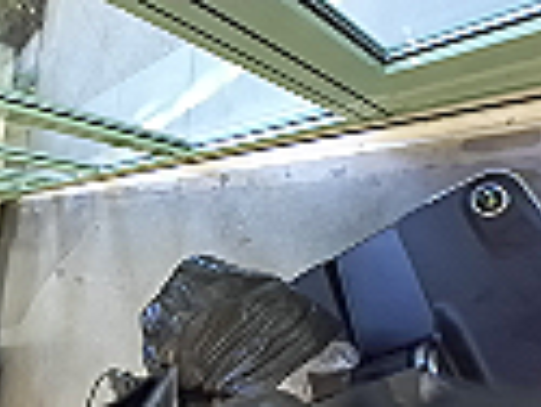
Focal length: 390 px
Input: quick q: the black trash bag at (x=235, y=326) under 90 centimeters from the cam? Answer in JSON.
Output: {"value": true}
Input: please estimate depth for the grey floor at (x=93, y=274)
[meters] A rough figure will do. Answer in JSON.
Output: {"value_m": 2.33}
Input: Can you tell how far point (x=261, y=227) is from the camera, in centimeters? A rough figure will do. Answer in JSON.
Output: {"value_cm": 141}
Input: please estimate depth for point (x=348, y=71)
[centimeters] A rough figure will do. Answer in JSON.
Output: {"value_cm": 83}
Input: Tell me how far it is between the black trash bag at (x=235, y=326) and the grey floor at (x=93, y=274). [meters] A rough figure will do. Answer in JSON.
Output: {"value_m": 2.00}
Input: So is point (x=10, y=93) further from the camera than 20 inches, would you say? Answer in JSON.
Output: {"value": true}
